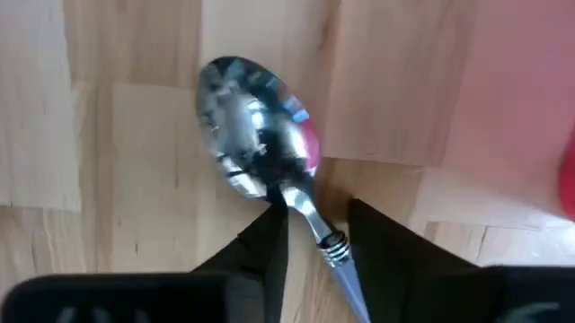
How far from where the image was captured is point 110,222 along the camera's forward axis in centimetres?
11.2

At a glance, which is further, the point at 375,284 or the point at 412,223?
the point at 412,223

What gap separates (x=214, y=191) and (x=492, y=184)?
105 millimetres

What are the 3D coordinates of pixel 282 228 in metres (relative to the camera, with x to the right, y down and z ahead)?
(-0.003, 0.019, 0.084)

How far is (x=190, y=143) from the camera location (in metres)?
0.104

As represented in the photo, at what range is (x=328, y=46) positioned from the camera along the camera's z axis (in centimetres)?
9.6

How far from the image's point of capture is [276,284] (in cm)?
7.3

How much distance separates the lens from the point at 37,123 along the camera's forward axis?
0.101 metres

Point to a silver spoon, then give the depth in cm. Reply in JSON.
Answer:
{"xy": [256, 135], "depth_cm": 9.3}

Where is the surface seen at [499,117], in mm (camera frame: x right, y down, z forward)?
(74, -16, 103)

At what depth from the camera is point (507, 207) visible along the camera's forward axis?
11.3 centimetres

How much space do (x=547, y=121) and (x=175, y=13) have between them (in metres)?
0.133

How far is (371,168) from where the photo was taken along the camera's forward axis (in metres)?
0.108

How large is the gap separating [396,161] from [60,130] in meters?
0.120

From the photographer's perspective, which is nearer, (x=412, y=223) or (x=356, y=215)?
(x=356, y=215)

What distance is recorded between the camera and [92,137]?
0.102 metres
